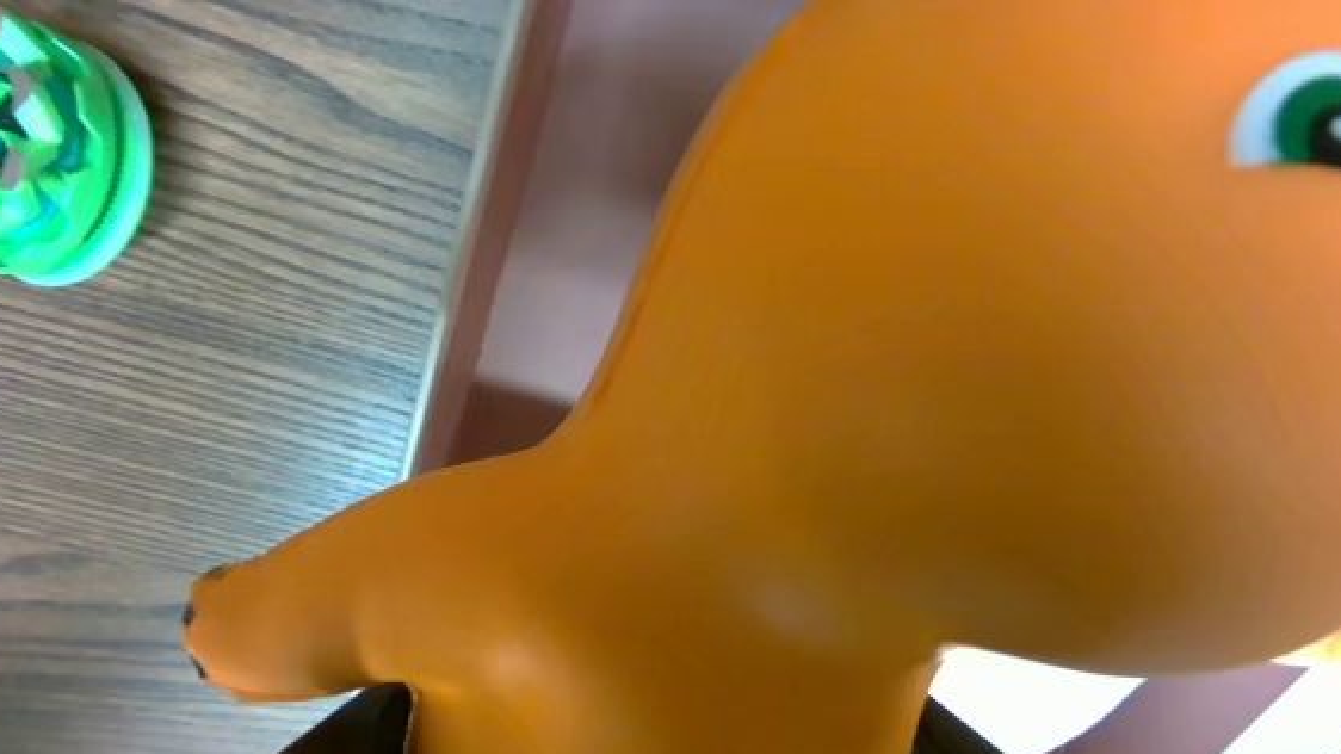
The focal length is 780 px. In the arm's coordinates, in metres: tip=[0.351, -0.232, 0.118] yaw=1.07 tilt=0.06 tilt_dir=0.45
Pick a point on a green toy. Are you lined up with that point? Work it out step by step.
Green toy: at (17, 115)
Where the gripper would land: (629, 336)
Offset right in the picture ≈ -0.112 m
Offset up in the picture ≈ 0.057 m
Picture right, in the arm's axes = (cos(yaw), sin(yaw)) = (cos(1.07), sin(1.07)) = (0.480, 0.877)
Picture up, in the arm's axes = (-sin(yaw), cos(yaw)) = (-0.877, 0.480)
Move = offset right · picture right + offset up · picture up = -0.112 · (0.480, 0.877) + 0.057 · (-0.877, 0.480) = (-0.104, -0.071) m
Goal = tip + move = (0.351, -0.232) + (-0.104, -0.071) = (0.247, -0.303) m
Distance to move = √((-0.104)² + (-0.071)²) = 0.126 m
Lined up (within 0.02 m)? 0.126 ≥ 0.02, so no
